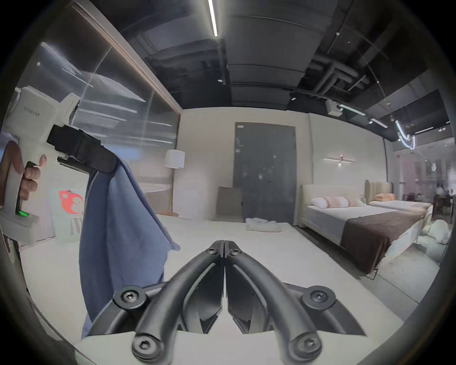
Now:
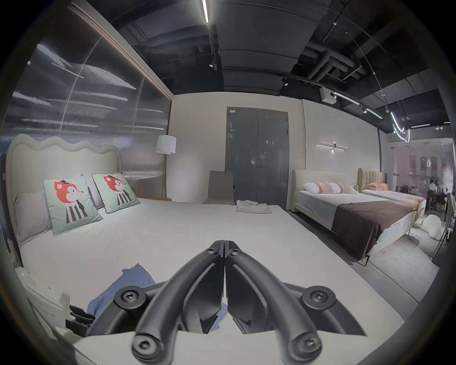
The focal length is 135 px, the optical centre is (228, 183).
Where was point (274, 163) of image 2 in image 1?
[282, 178]
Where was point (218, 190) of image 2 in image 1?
[226, 207]
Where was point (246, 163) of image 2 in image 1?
[254, 178]
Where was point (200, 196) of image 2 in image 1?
[208, 212]
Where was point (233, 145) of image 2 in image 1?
[241, 160]
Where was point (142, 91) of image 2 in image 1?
[151, 104]
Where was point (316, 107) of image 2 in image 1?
[322, 120]
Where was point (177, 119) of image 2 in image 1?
[185, 133]
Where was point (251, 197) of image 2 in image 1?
[259, 214]
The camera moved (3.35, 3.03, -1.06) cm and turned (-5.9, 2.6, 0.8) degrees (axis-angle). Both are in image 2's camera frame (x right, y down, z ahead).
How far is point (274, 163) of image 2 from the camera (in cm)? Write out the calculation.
Match in image 1: (282, 178)
Lens distortion: small
With the camera's turn undone = (282, 178) rotated by (5.9, -2.6, -0.8) degrees = (275, 163)
Shift in x = 275 - 274 = 1 px, too small to triangulate
Depth by eye: about 289.1 cm
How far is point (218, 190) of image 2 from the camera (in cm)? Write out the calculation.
Match in image 1: (226, 207)
Lens distortion: small
With the camera's turn undone = (226, 207) rotated by (5.9, -2.6, -0.8) degrees = (220, 193)
Shift in y = 193 - 190 = 3 px, too small to triangulate
Depth by eye: about 204.1 cm
